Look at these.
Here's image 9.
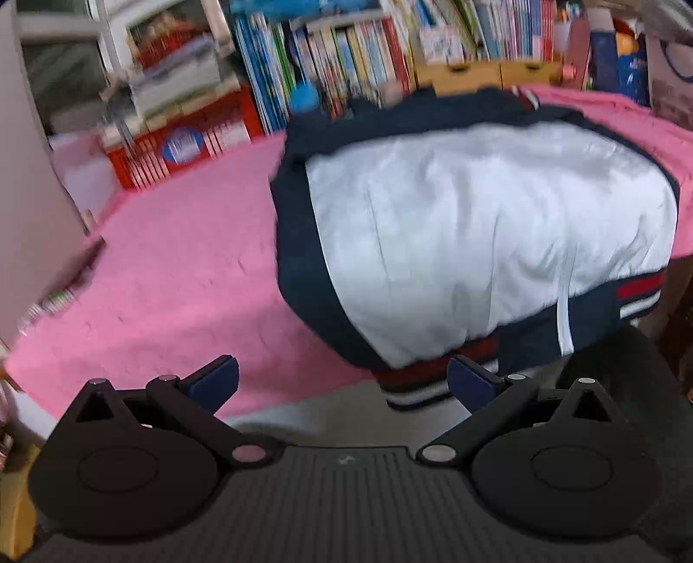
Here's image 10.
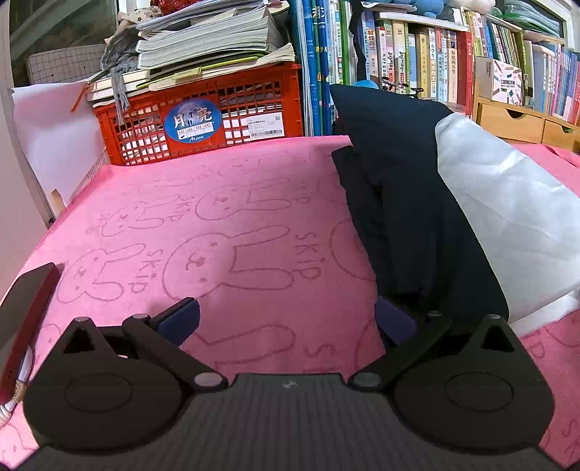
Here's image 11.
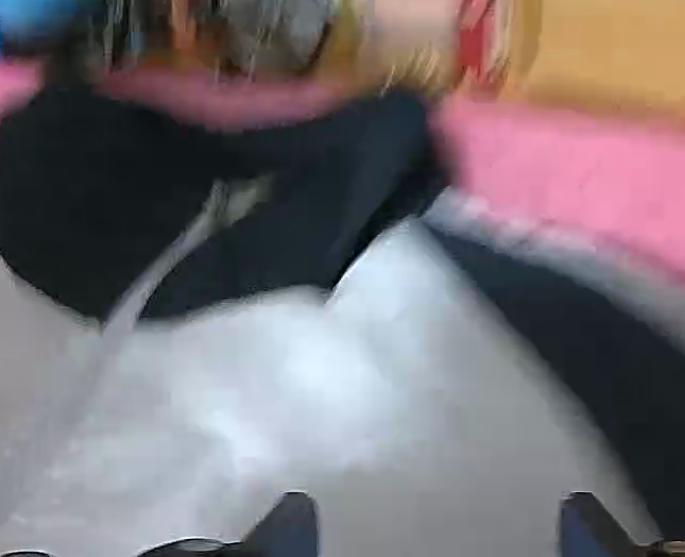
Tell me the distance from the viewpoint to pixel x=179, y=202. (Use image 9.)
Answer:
43.3 cm.
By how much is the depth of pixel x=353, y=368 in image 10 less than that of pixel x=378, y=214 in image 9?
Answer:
11.8 cm.
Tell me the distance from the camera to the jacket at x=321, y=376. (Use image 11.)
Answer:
20.8 cm.
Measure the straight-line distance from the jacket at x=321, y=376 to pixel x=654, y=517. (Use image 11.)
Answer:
9.2 cm.
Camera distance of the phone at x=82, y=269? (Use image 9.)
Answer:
31.3 cm.
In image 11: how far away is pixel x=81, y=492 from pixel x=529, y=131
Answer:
24.0 cm.
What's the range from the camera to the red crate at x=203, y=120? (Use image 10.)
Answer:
39.8 cm.
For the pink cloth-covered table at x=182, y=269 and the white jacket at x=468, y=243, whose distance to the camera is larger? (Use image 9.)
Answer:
The pink cloth-covered table.
